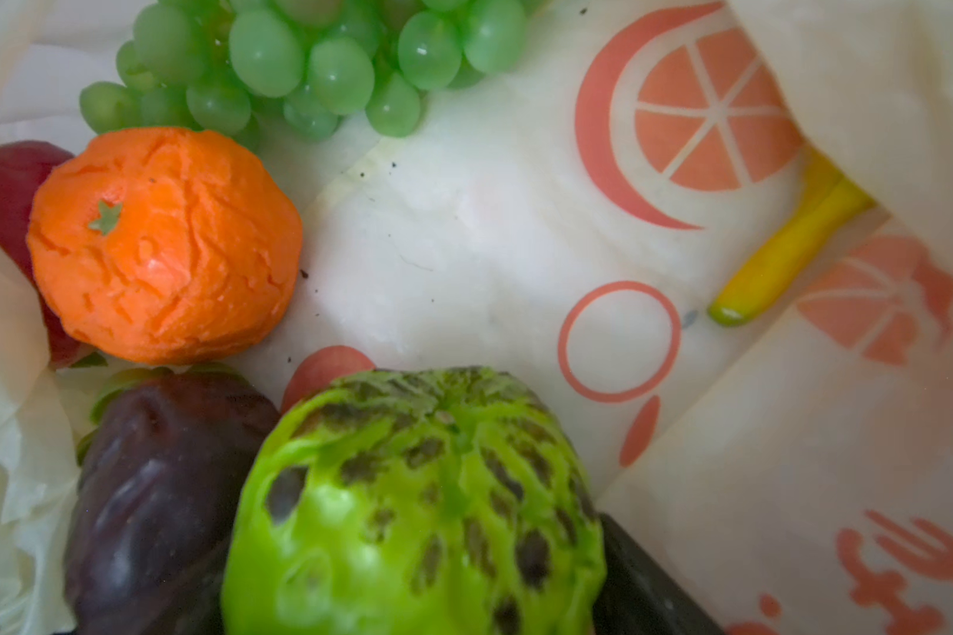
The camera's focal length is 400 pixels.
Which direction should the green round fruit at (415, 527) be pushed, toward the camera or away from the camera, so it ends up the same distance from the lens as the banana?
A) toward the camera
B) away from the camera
B) away from the camera

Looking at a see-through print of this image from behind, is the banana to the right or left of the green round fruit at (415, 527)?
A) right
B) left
B) left

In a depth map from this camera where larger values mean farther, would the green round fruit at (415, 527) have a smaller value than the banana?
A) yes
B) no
A) yes

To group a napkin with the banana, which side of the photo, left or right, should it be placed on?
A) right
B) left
A) right

